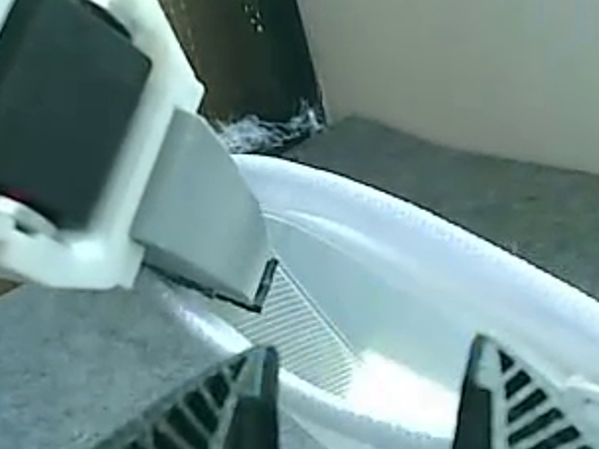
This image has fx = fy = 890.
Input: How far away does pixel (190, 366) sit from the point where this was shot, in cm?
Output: Around 45.1 cm.
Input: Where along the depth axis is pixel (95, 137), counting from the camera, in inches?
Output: Around 5.8 in.
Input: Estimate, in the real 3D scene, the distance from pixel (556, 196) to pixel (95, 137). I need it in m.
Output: Around 0.401 m.
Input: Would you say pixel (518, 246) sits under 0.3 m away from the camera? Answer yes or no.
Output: No.
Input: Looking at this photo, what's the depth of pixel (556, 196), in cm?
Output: Around 50.5 cm.
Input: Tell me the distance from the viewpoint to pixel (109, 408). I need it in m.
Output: Around 0.440 m.
